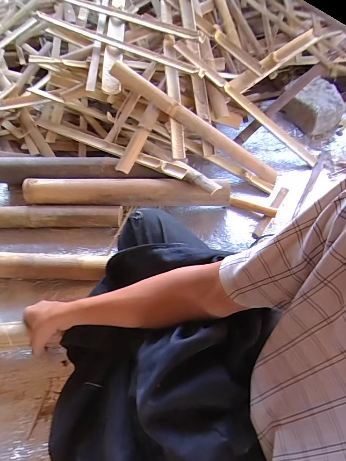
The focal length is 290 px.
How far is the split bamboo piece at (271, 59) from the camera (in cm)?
85.0
